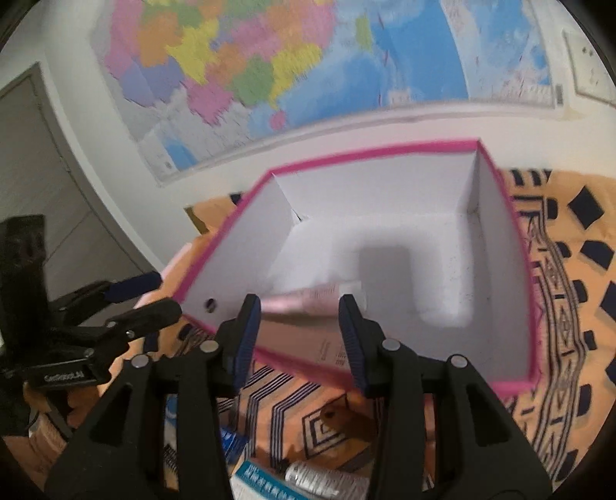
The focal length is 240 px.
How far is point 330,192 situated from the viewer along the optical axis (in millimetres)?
329

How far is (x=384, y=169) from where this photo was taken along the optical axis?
26.6 centimetres

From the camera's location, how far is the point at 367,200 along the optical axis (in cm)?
31.2

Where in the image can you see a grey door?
[42,185]

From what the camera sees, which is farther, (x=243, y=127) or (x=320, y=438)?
(x=243, y=127)

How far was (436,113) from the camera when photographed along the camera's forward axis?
0.220 m

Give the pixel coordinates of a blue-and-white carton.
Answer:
(265, 485)

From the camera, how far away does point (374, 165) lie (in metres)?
0.268

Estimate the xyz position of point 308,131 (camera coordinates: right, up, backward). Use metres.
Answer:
(0.015, 0.163, -0.325)

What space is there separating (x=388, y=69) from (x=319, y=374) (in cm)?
31.4

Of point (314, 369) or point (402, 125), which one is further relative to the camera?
point (402, 125)

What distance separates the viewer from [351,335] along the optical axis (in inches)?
3.53

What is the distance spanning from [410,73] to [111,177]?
1.187 metres

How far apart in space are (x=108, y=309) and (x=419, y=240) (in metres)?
1.496

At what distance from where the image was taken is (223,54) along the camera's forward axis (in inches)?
10.66

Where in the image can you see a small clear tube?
[323, 479]

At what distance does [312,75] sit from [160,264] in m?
1.439

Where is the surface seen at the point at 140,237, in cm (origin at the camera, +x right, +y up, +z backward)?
(-94.3, 2.7, -118.6)

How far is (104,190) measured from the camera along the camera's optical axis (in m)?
0.984

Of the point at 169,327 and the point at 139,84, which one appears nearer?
the point at 169,327
